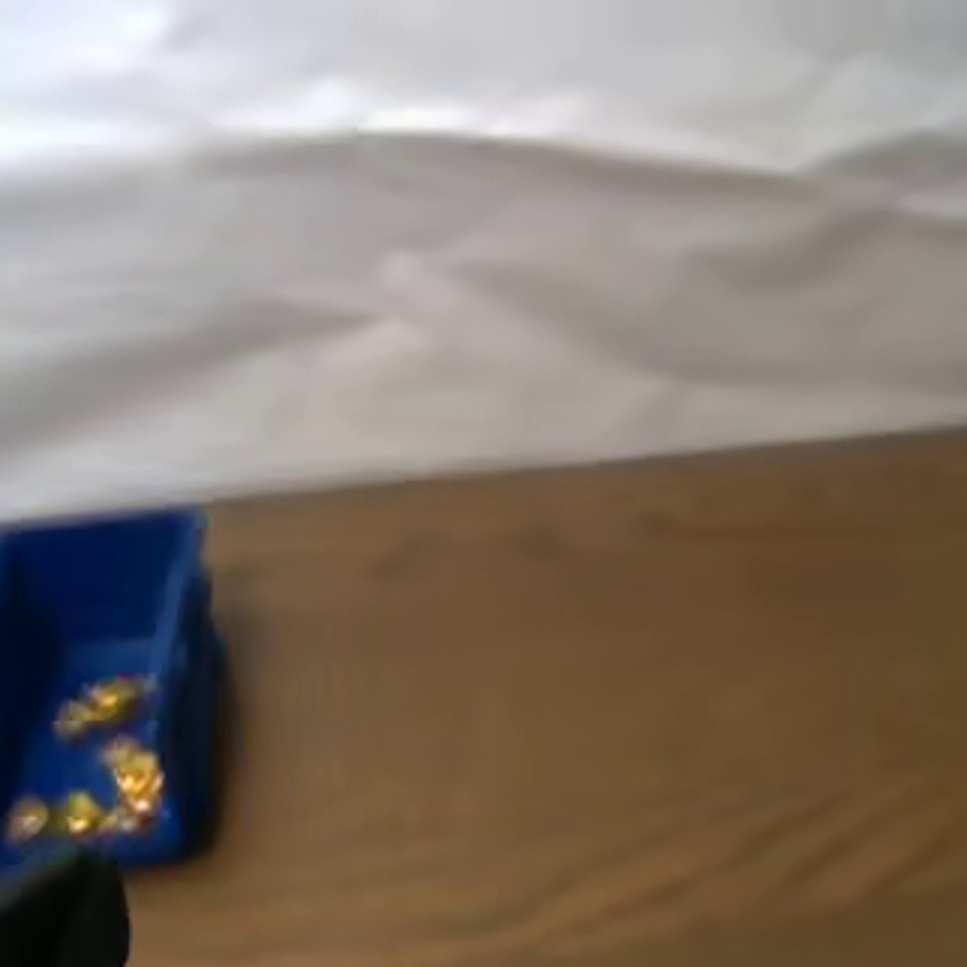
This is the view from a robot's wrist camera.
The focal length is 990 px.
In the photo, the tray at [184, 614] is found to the left of the gripper.
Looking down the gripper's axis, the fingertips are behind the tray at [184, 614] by 29 cm.
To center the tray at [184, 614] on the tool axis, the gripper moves 18 cm left and 16 cm down.
